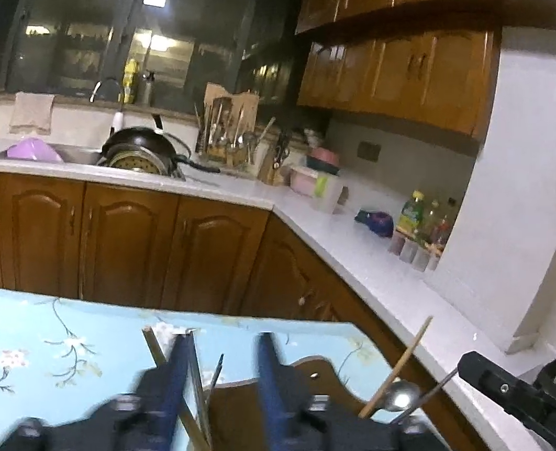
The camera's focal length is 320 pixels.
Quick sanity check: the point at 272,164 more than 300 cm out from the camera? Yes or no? no
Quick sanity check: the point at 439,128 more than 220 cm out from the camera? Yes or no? no
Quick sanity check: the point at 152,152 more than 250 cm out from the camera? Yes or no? no
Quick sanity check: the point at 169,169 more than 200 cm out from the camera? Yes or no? no
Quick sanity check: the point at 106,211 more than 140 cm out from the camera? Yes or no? no
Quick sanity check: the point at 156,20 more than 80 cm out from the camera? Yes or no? yes
